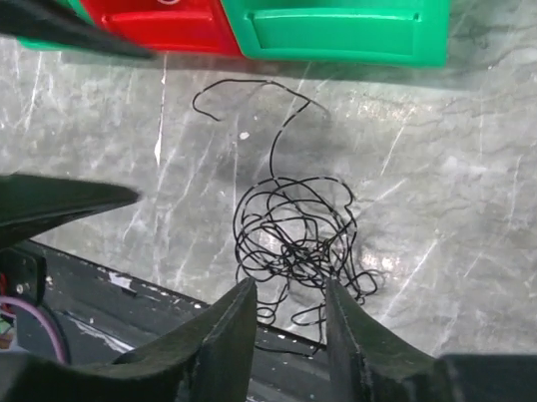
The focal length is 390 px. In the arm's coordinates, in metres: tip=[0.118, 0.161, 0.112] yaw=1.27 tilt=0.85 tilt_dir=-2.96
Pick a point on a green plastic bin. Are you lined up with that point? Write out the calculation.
Green plastic bin: at (390, 32)
Spot straight below the gripper: (381, 244)
Gap right in the image ≈ 0.014 m
Gap up in the image ≈ 0.110 m
Image right, in the arm's axes = (cos(yaw), sin(yaw)) = (cos(1.27), sin(1.27)) = (0.296, 0.955)
Image up, in the arm's axes = (-sin(yaw), cos(yaw)) = (-0.955, 0.296)
Move = gap right × image right + gap up × image up = 0.014 × (0.296, 0.955) + 0.110 × (-0.955, 0.296) = (-0.101, 0.046) m
New position = tip + move = (0.118, 0.161) + (-0.101, 0.046) = (0.017, 0.207) m
Distance to move = √((-0.101)² + 0.046²) = 0.111 m
Lined up (within 0.02 m)? 0.111 ≥ 0.02, so no
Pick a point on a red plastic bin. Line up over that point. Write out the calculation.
Red plastic bin: at (164, 25)
Spot straight below the gripper: (381, 244)
Gap right in the image ≈ -0.134 m
Gap up in the image ≈ 0.139 m
Image right, in the arm's axes = (cos(yaw), sin(yaw)) = (cos(1.27), sin(1.27)) = (0.296, 0.955)
Image up, in the arm's axes = (-sin(yaw), cos(yaw)) = (-0.955, 0.296)
Move = gap right × image right + gap up × image up = -0.134 × (0.296, 0.955) + 0.139 × (-0.955, 0.296) = (-0.172, -0.087) m
New position = tip + move = (0.118, 0.161) + (-0.172, -0.087) = (-0.054, 0.074) m
Distance to move = √((-0.172)² + (-0.087)²) = 0.193 m
Lined up before moving (within 0.02 m)? 0.193 ≥ 0.02, so no
